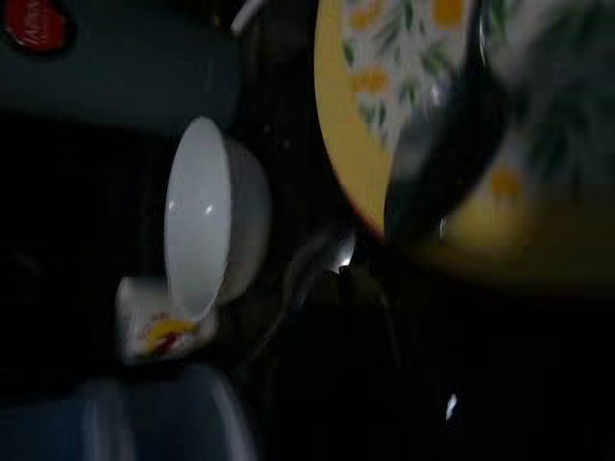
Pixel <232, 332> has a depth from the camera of 359 millimeters.
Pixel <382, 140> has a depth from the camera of 175 millimeters.
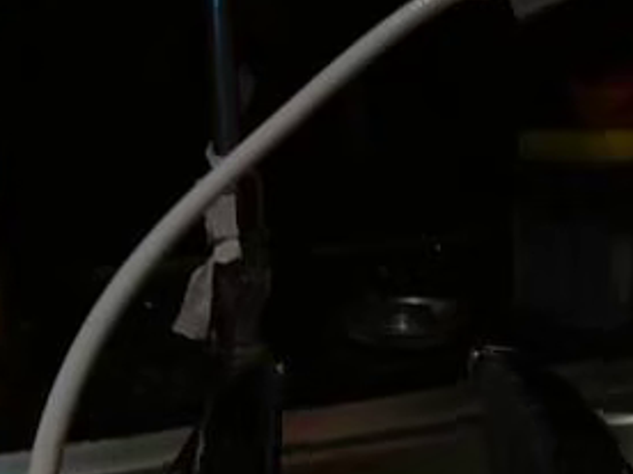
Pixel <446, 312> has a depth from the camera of 596 millimeters.
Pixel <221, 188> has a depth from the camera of 409 millimeters.
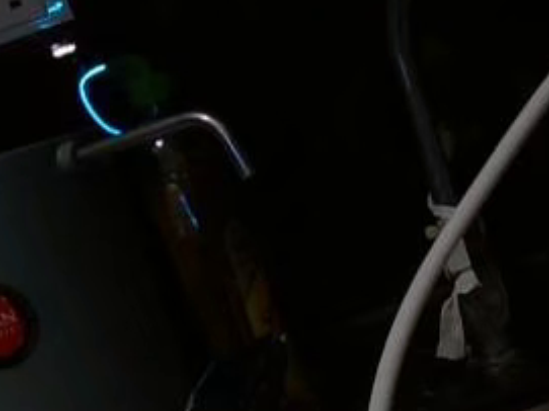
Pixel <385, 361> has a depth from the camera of 415 millimeters.
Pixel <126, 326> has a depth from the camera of 478 millimeters.
